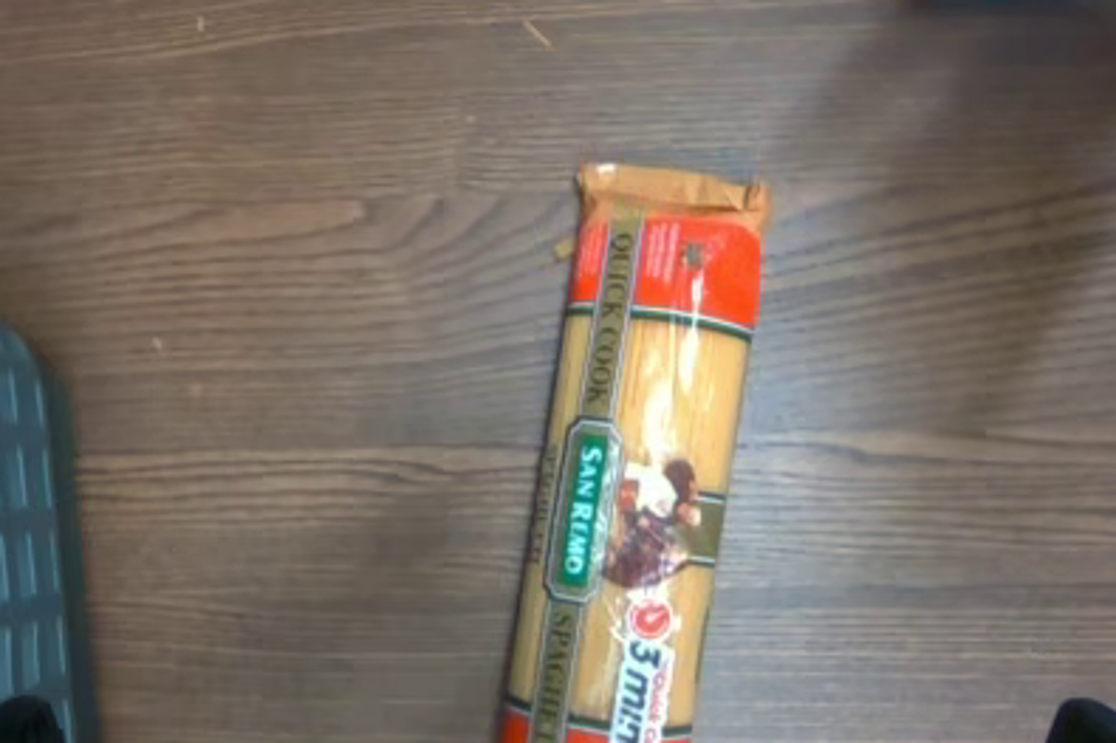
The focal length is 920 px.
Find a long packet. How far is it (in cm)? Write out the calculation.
Location: (631, 495)
Endpoints: (534, 507), (718, 536)
Apparent size = √((718 - 534)² + (536 - 507)²) = 186 px
Actual size ≈ 8.3 cm
Depth = focal length × actual size / apparent size = 920 × 8.3 / 186 = 41.1 cm
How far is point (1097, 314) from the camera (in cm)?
43.1
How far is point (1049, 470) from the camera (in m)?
0.427
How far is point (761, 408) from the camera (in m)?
0.436
